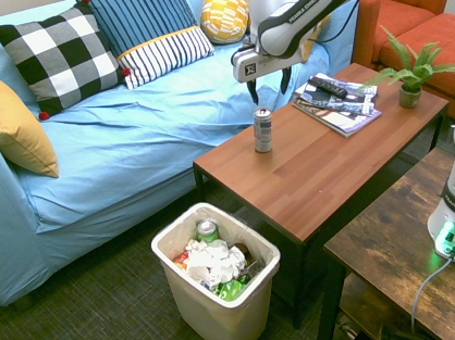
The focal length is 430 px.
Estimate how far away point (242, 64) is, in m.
1.084
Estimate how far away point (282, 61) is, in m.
1.149
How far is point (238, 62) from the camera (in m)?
1.079
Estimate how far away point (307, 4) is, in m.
0.854
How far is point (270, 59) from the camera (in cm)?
112.6
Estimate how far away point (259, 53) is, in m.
1.094
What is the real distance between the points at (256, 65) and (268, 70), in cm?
4.3
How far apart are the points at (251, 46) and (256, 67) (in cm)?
6.0
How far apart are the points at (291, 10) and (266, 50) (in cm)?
11.3
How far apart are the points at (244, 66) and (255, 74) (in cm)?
4.5
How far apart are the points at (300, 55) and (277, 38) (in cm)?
26.2
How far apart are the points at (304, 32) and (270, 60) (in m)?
0.248
